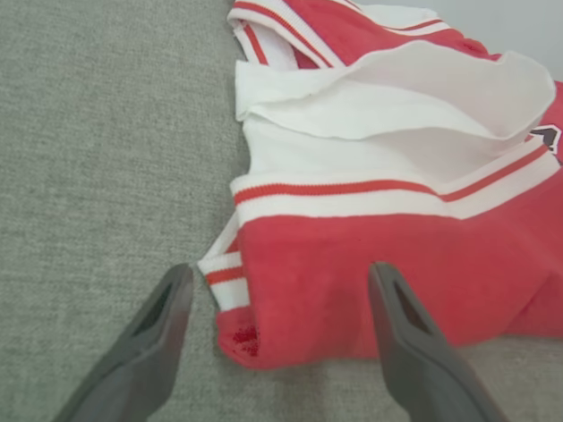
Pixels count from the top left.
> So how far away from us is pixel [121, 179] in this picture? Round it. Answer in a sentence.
The distance from the camera to pixel [121, 179] comes out to 14 centimetres.
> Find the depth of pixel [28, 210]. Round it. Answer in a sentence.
The camera is separated from pixel [28, 210] by 12 centimetres.
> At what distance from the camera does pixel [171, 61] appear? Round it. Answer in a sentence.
Relative to the camera, pixel [171, 61] sits at a depth of 19 centimetres.
